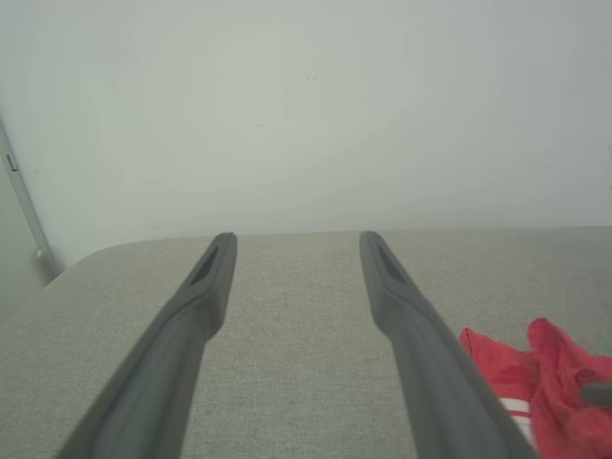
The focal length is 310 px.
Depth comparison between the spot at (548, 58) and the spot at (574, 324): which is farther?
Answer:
The spot at (548, 58) is further.
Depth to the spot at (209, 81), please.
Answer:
Close to 24.3 inches.
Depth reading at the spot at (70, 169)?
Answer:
Somewhere near 27.4 inches.
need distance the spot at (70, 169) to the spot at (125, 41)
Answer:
Approximately 12.4 inches.
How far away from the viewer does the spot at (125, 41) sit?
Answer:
Its depth is about 22.9 inches.
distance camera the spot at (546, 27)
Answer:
I'd estimate 22.9 inches.
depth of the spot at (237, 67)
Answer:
It's roughly 23.9 inches from the lens.
